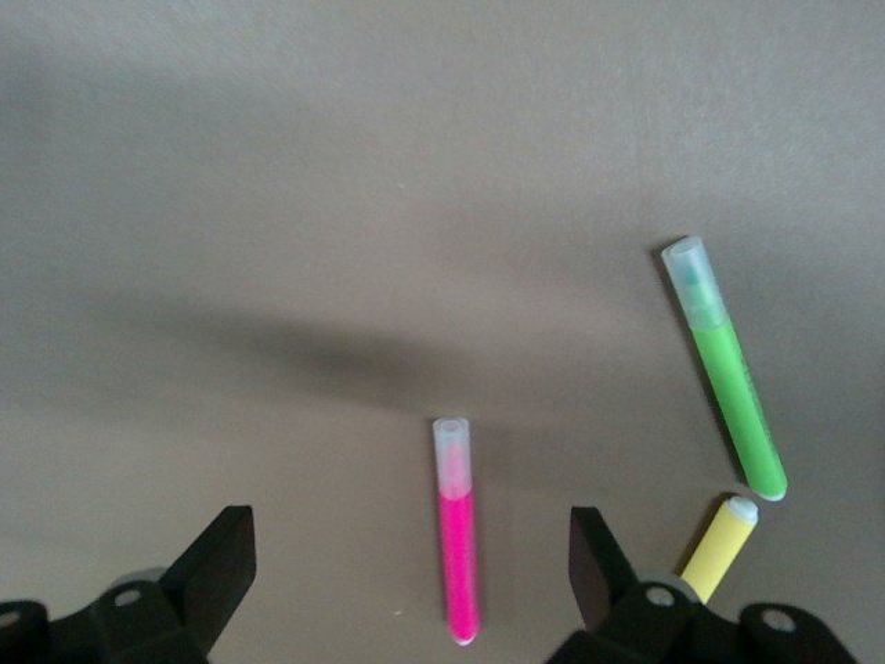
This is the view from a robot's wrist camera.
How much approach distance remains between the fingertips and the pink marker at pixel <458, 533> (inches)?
3.5 in ahead.
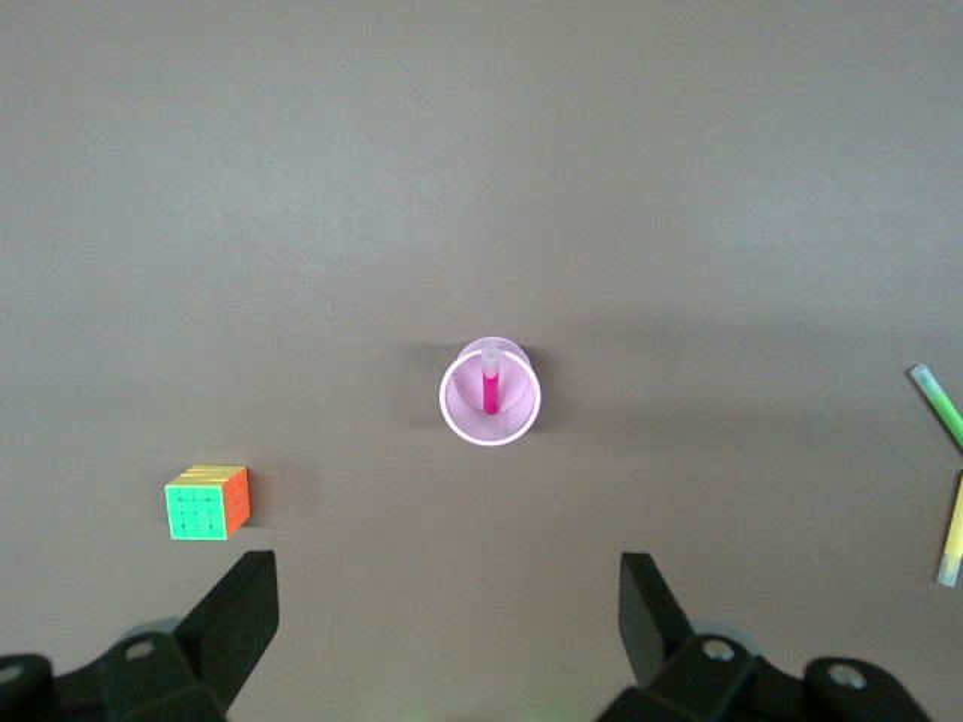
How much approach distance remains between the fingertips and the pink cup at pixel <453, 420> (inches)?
14.6 in ahead.
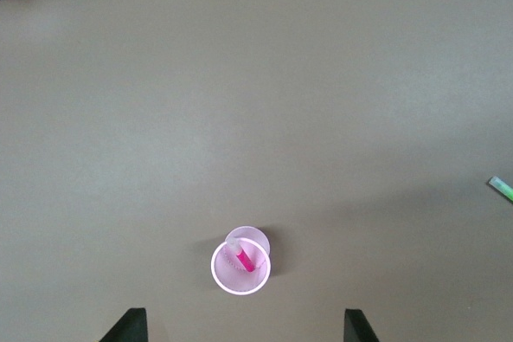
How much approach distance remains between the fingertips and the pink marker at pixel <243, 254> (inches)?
14.3 in ahead.
